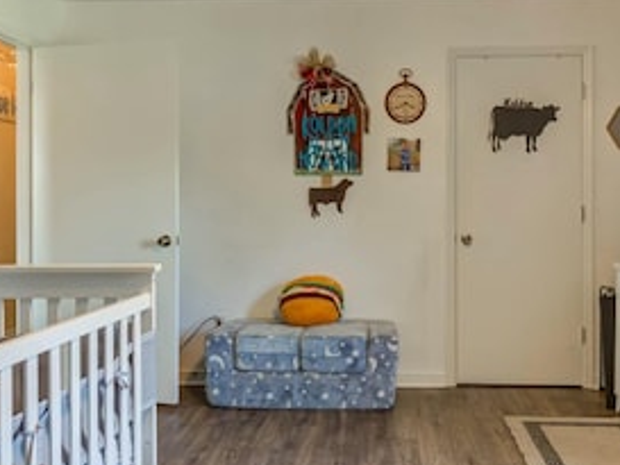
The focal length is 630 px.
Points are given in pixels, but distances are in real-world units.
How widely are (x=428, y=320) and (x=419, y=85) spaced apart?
4.59ft

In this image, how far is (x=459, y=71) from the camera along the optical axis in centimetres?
361

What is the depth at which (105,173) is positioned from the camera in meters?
3.59

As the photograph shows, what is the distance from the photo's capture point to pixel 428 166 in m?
3.63

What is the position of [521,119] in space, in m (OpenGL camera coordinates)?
(1.24, 0.67, -3.54)

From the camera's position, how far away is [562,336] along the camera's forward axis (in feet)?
11.7

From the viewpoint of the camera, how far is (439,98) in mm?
3614

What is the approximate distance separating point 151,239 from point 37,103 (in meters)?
1.00

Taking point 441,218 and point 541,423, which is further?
point 441,218

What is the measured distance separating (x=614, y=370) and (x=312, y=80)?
91.6 inches

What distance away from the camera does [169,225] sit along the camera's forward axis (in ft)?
11.6

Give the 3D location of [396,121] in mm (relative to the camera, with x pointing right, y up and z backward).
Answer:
(525, 661, -3650)

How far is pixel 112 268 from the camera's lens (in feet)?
5.95

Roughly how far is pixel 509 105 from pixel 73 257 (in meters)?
2.63

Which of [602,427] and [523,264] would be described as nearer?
[602,427]

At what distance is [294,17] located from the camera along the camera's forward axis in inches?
146

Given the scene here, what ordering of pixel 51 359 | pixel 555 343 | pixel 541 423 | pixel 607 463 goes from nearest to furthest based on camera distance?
pixel 51 359 < pixel 607 463 < pixel 541 423 < pixel 555 343

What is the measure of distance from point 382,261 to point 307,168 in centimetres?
71

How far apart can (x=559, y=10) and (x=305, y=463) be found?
2834 mm

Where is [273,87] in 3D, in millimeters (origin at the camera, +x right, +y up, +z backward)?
(-199, 873, -3757)

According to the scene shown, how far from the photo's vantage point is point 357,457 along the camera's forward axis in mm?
2672

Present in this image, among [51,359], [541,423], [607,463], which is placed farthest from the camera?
[541,423]

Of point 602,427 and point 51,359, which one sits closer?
point 51,359
